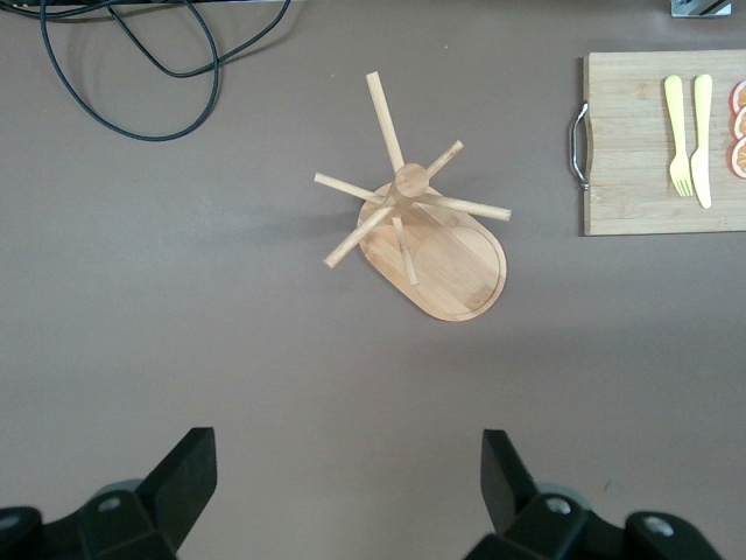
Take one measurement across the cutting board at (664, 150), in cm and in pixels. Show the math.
Physical span ≈ 23.7 cm
Endpoints: (664, 53), (664, 232)
Span in pixels = 232 − 53 = 179 px
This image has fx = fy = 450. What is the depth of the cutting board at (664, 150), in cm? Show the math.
Distance from the camera = focal length × physical span ÷ span in pixels = 450 × 23.7 ÷ 179 = 59.6 cm
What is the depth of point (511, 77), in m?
0.605
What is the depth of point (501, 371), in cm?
63.0
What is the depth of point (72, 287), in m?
0.601
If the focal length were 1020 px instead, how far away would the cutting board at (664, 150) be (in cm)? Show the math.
Distance from the camera = focal length × physical span ÷ span in pixels = 1020 × 23.7 ÷ 179 = 135.1 cm
